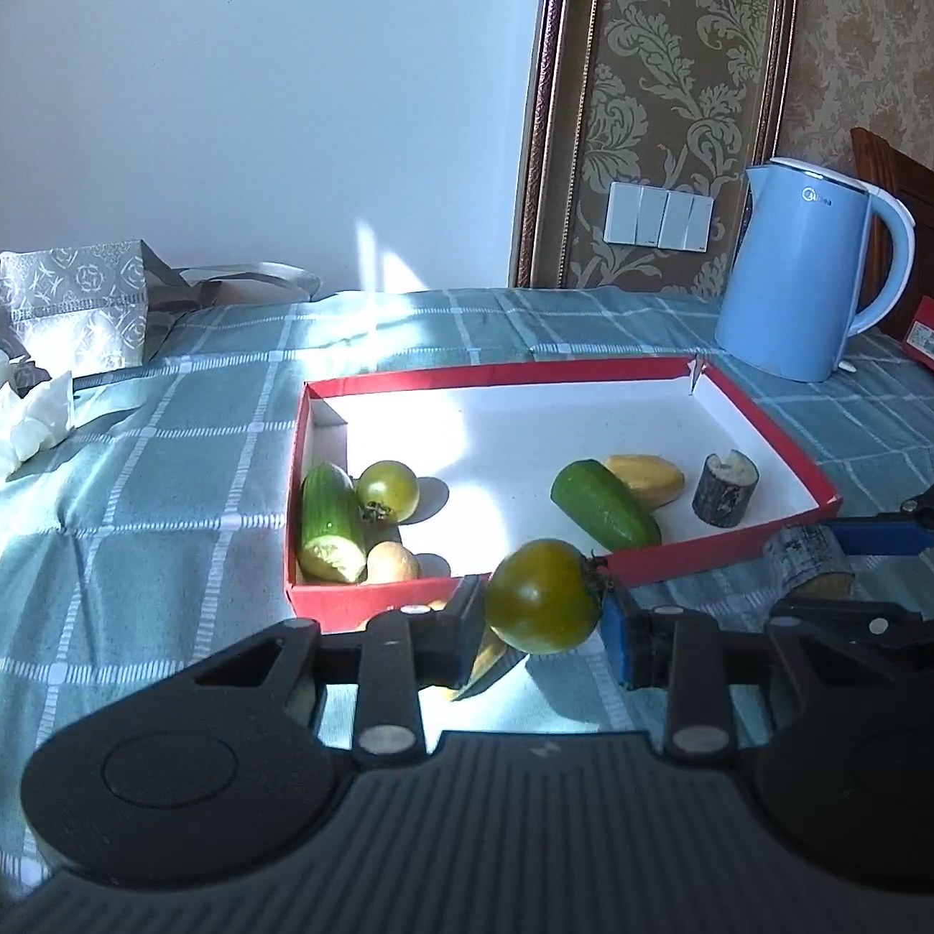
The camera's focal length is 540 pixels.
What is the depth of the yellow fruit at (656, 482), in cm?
33.1
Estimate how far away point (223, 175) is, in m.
0.558
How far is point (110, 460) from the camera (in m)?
0.286
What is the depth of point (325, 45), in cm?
49.7
